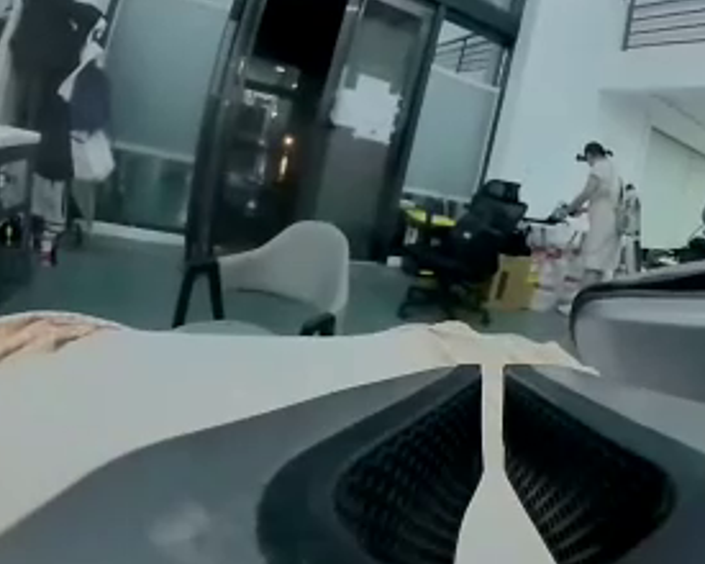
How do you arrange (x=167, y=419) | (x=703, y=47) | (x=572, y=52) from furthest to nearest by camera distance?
(x=572, y=52)
(x=703, y=47)
(x=167, y=419)

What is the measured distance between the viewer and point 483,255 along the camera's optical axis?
2.55m

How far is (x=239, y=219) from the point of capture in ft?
10.72

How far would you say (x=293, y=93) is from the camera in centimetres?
297.3

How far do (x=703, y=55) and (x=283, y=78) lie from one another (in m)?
3.82

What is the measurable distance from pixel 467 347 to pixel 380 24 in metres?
3.14

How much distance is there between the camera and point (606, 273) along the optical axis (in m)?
2.79

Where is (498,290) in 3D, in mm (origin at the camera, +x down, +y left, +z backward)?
(104, -1130, -2957)

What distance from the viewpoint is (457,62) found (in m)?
3.19

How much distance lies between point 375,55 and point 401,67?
0.847 feet

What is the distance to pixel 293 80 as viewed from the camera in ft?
9.61

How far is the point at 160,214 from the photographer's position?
3176 mm

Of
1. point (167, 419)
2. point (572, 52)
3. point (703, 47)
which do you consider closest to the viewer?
point (167, 419)

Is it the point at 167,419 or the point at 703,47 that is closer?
the point at 167,419

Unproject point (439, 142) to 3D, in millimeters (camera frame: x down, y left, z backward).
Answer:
(-1302, -778, -3424)

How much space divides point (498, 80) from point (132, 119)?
3.29 m

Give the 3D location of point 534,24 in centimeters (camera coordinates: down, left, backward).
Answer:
(-242.2, -161.2, -282.5)

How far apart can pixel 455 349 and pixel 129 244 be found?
2.96 m

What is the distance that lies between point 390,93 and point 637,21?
2.97 metres

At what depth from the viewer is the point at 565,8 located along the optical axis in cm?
280.0

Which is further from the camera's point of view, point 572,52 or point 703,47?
point 572,52

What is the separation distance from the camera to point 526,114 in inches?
124.53

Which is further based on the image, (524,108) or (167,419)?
(524,108)
